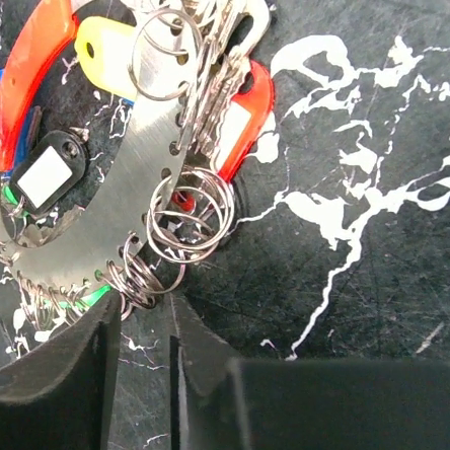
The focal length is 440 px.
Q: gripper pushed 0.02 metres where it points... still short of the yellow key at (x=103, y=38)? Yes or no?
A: yes
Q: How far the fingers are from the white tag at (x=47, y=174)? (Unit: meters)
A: around 0.07 metres
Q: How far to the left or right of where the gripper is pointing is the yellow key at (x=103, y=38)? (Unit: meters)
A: left by 0.01 metres
